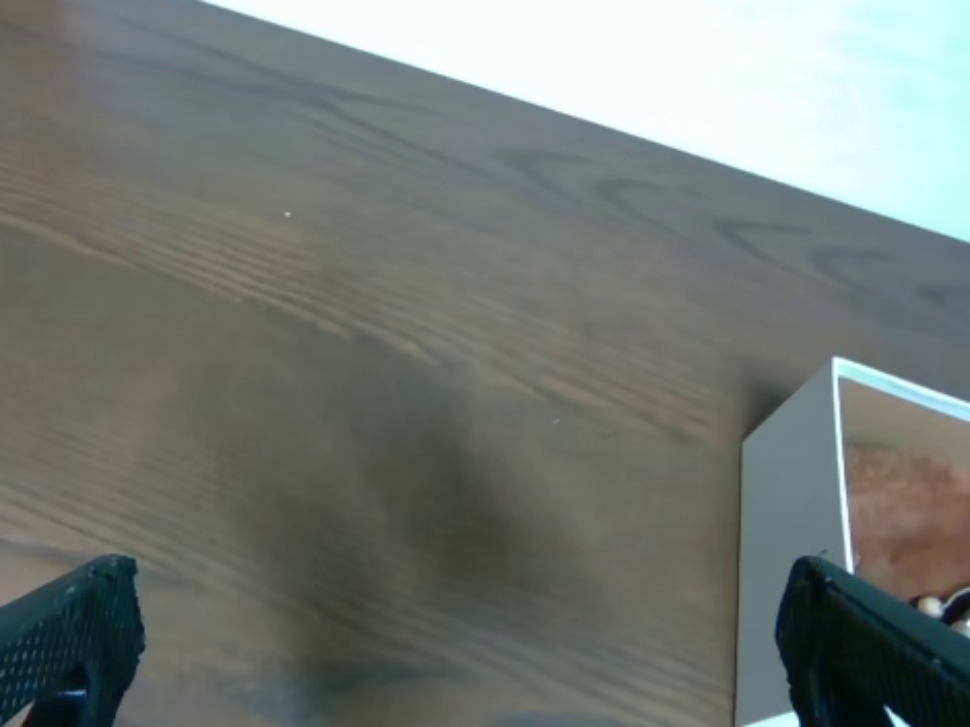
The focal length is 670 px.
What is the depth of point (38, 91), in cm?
54.3
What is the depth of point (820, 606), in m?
0.085
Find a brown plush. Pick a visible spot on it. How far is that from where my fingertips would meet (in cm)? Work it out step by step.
Where the fingertips would meet: at (444, 594), depth ≈ 9.5 cm
Brown plush: at (929, 517), depth ≈ 35.1 cm
Ahead = object depth − fingertip depth = 35.1 − 9.5 = 25.6 cm
Right of the fingertips ≈ 25.4 cm
Down from the fingertips ≈ 5.1 cm
Distance = √(ahead² + right² + down²) = √(25.6² + 25.4² + 5.1²) = 36.4 cm
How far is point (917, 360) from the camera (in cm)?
54.0
